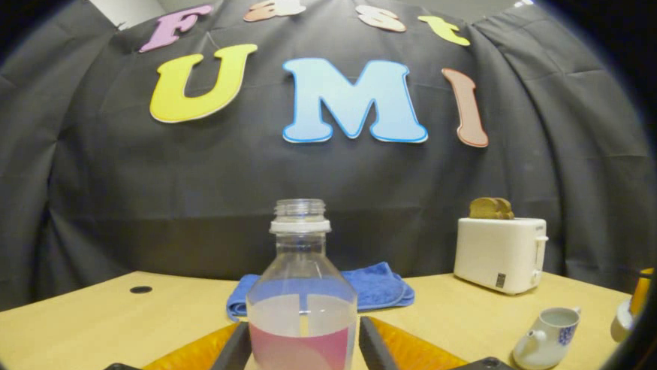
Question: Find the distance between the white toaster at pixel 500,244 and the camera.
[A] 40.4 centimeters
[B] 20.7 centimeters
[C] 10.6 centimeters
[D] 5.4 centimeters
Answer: [A]

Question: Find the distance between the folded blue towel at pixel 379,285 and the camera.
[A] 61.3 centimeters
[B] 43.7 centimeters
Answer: [B]

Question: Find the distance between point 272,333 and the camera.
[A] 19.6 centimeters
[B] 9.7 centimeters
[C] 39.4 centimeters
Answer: [B]

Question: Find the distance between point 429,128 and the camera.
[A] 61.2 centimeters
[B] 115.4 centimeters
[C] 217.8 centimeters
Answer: [A]

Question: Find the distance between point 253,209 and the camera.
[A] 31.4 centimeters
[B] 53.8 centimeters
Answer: [B]

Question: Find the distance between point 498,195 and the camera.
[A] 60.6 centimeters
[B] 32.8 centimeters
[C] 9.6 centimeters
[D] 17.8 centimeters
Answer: [A]

